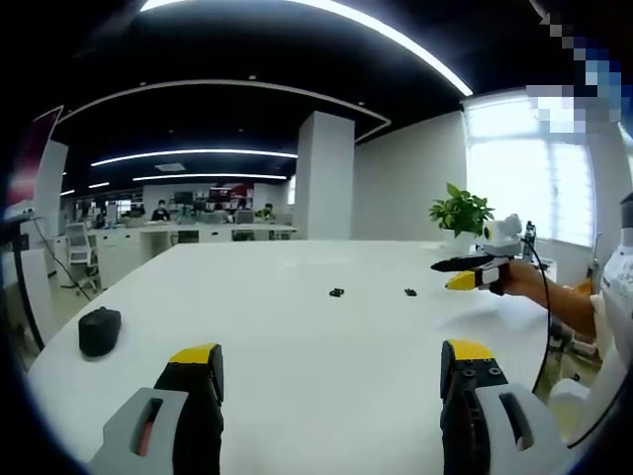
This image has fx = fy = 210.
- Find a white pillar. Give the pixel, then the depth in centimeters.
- <324, 178>, 292 centimeters
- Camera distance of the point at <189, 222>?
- It's roughly 238 centimeters from the lens.
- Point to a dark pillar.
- This photo doesn't show any dark pillar.
